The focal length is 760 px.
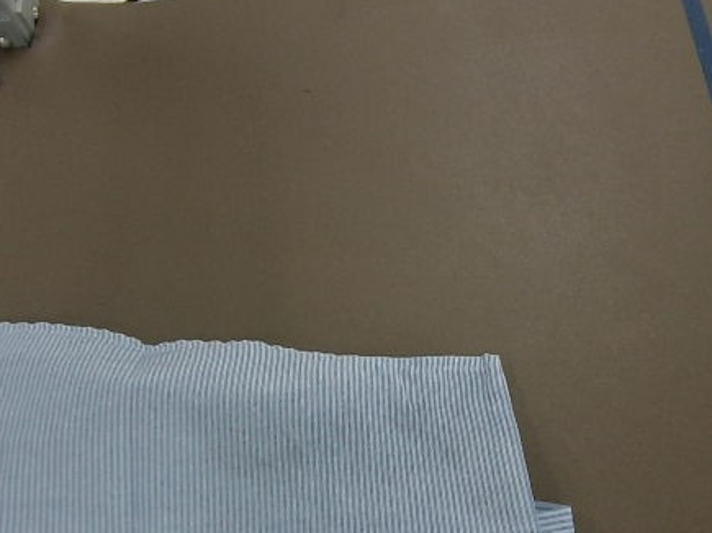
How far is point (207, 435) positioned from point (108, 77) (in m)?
0.219

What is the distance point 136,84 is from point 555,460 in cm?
30.0

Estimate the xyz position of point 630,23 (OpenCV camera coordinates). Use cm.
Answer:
(15.1, -13.3, 41.2)

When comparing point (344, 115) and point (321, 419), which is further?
point (344, 115)

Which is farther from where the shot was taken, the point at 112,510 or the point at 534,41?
the point at 534,41

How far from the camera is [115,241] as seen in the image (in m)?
0.388

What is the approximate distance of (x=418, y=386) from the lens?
13.08 inches

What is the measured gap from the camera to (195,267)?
0.377 m

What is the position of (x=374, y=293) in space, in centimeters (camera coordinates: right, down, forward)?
(0.9, 1.3, 36.1)

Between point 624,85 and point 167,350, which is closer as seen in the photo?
point 167,350

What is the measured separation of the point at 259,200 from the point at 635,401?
20.5cm

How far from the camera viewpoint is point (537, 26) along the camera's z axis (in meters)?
0.418

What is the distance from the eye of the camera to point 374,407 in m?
0.330

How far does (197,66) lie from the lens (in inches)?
16.98

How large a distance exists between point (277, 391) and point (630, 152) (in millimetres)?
211

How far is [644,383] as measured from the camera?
32.8cm

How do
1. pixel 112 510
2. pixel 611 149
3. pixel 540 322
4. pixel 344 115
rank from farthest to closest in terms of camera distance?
1. pixel 344 115
2. pixel 611 149
3. pixel 540 322
4. pixel 112 510

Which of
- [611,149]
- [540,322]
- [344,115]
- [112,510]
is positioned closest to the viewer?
[112,510]

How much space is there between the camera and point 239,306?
366mm

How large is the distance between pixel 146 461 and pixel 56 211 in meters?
0.146

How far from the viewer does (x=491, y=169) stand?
1.256ft

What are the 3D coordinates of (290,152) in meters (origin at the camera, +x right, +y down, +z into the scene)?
(-0.034, -0.060, 0.400)

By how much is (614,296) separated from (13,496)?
281mm
